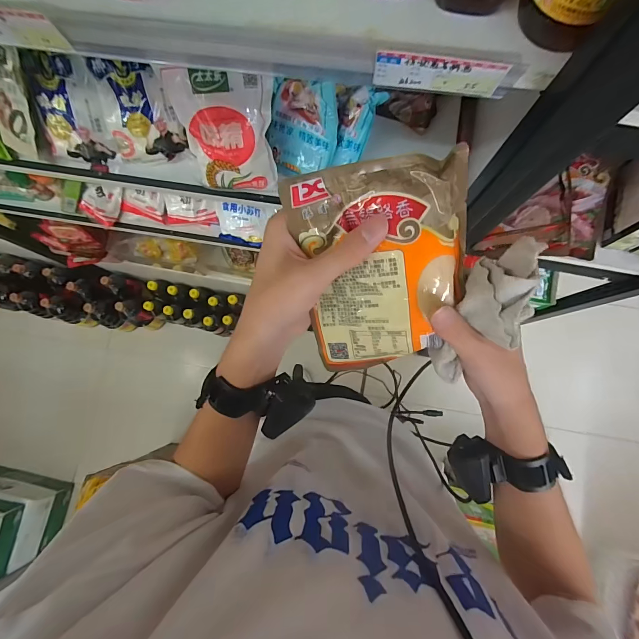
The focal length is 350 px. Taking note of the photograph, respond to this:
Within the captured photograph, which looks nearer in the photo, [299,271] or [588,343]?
[299,271]

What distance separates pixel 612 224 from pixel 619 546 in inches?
54.54

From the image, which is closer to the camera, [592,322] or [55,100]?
[55,100]

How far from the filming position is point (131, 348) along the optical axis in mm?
1512

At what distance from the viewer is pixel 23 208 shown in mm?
894

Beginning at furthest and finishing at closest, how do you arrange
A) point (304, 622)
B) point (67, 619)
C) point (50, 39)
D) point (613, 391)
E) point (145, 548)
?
point (613, 391)
point (50, 39)
point (145, 548)
point (304, 622)
point (67, 619)

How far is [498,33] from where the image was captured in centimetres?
29.2

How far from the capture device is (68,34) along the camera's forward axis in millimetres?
307

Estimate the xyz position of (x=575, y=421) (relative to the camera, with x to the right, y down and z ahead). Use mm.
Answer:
(1289, 516, 1746)

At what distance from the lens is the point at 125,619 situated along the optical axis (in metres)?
0.18

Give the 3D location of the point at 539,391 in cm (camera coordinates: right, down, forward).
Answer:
(118.5, 38.8, 186.3)

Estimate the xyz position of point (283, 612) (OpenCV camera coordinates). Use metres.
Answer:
(-0.021, 0.171, 0.203)

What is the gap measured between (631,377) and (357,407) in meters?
1.71

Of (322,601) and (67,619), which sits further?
(322,601)

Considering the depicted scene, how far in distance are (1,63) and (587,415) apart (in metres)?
2.31

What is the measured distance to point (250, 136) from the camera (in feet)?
1.64

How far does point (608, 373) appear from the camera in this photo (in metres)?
1.64

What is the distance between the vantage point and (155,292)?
139.7cm

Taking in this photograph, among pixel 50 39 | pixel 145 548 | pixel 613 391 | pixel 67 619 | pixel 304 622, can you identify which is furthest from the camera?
pixel 613 391

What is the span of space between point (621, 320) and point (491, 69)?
1.87 m

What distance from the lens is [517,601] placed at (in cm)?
31.8

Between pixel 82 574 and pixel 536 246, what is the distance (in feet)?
1.13

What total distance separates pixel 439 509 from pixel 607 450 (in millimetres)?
1344
